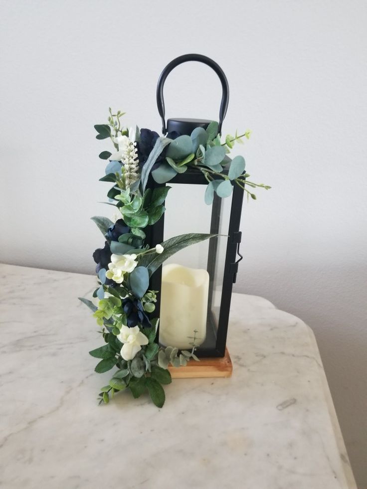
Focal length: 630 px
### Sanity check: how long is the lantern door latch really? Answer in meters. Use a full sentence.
Along its longest axis, the lantern door latch measures 0.06 m.

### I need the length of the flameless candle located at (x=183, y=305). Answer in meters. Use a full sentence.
Measured end to end, the flameless candle located at (x=183, y=305) is approximately 0.10 m.

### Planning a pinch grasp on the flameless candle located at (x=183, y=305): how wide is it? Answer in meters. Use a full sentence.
The breadth of the flameless candle located at (x=183, y=305) is about 0.06 m.

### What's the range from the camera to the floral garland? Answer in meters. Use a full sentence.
The photo places the floral garland at a depth of 0.72 m.

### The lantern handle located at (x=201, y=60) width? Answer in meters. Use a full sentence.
The estimated width of the lantern handle located at (x=201, y=60) is 0.08 m.

